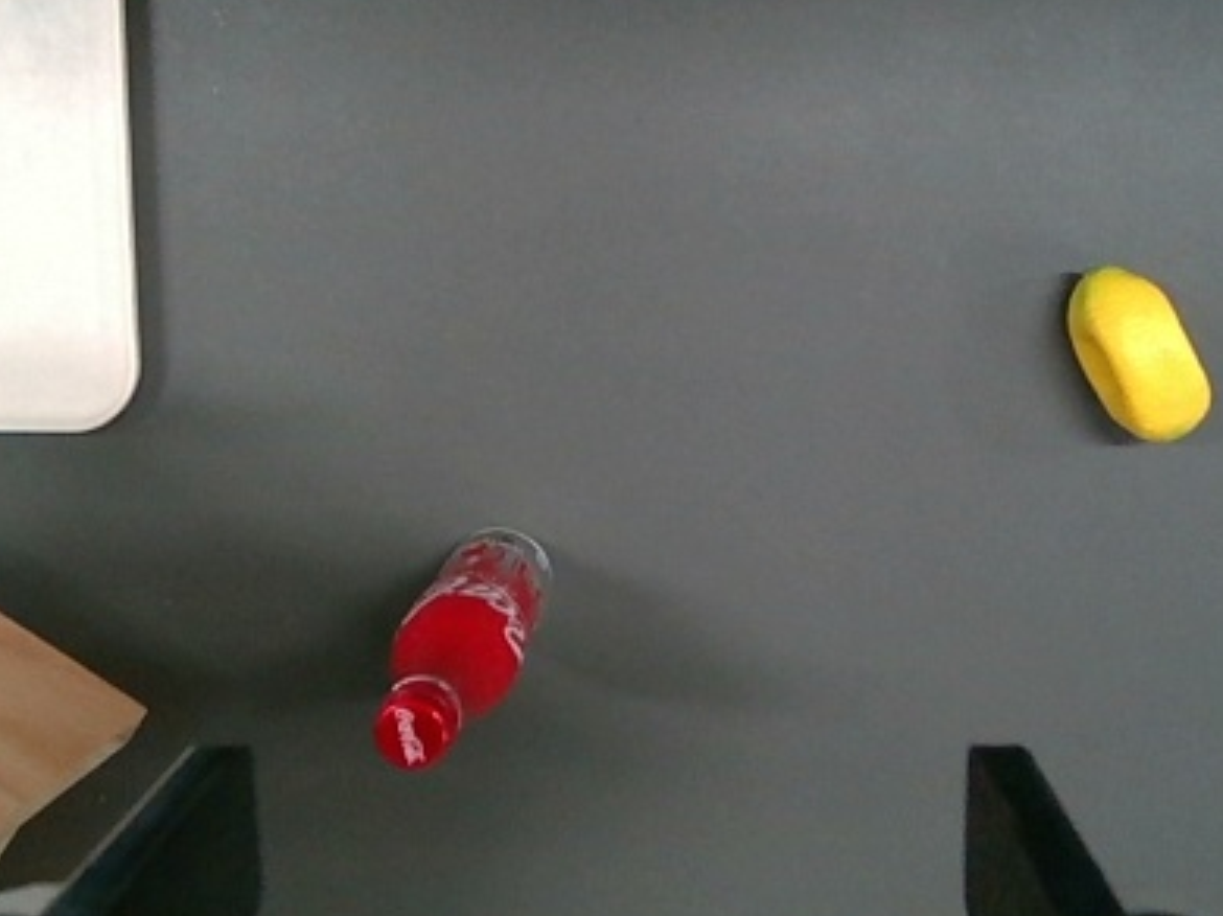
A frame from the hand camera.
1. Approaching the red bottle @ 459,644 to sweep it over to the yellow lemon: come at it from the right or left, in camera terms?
Left.
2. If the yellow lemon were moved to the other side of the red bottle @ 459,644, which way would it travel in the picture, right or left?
Left.
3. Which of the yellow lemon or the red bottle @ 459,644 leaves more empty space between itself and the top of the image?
The red bottle.
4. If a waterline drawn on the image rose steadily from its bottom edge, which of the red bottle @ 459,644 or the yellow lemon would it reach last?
The yellow lemon.
